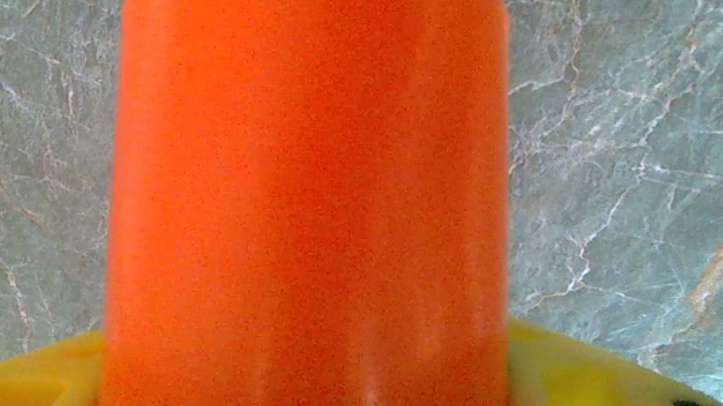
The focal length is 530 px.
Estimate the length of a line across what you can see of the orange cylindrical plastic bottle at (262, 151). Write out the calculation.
Actual size ≈ 4.8 cm
Endpoints: (116, 151), (505, 151)
Size in the image = 505 − 116 = 389 px
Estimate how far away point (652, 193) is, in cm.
12.6
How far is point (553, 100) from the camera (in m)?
0.120
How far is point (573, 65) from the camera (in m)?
0.116
